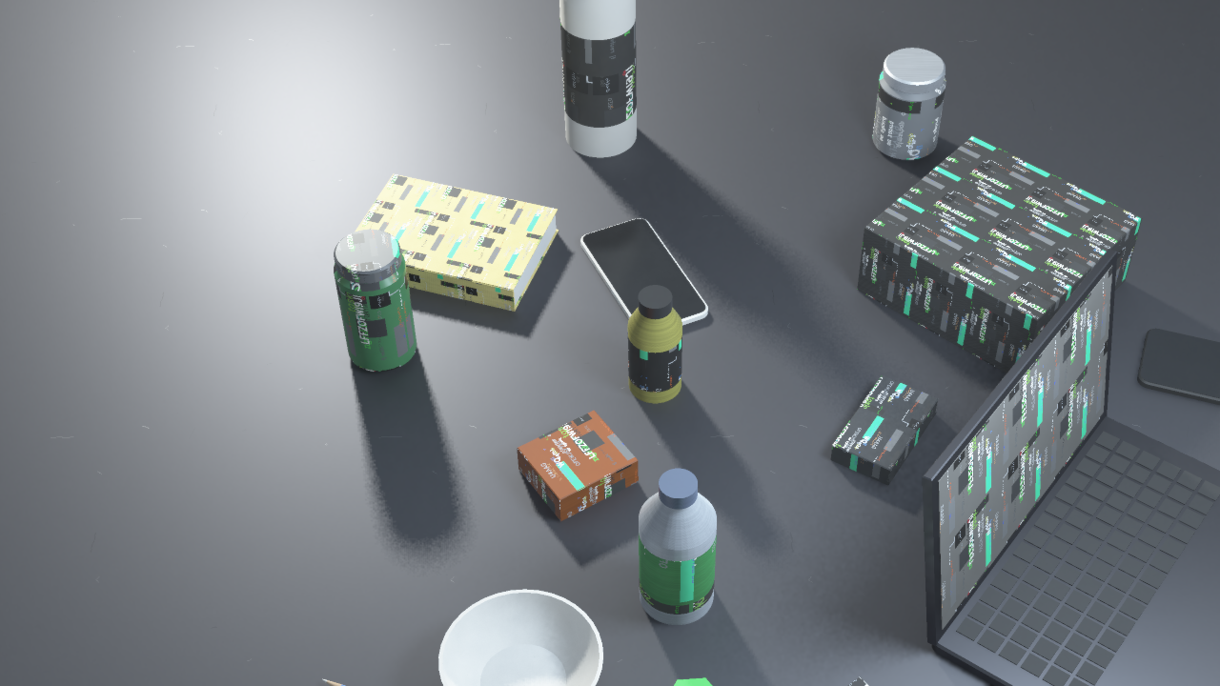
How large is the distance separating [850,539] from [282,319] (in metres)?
0.585

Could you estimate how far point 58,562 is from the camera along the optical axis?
144.5cm

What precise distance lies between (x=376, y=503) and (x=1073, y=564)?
0.590m

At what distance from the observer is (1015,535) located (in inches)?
56.24

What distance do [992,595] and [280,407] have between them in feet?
2.140

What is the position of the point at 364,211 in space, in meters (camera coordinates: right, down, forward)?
(-0.251, -0.135, 1.753)

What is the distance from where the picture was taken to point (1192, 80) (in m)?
1.881

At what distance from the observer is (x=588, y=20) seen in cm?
168.4

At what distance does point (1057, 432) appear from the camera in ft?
4.686

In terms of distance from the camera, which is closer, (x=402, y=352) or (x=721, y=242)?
(x=402, y=352)

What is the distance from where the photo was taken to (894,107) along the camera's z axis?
1.745 meters

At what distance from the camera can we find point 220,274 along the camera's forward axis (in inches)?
66.53

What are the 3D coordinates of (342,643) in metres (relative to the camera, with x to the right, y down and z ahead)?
(-0.216, 0.243, 1.382)

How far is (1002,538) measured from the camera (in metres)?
1.402

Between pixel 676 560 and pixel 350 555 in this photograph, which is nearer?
pixel 676 560

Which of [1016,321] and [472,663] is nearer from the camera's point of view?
[472,663]

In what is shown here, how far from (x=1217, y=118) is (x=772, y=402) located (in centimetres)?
64.4
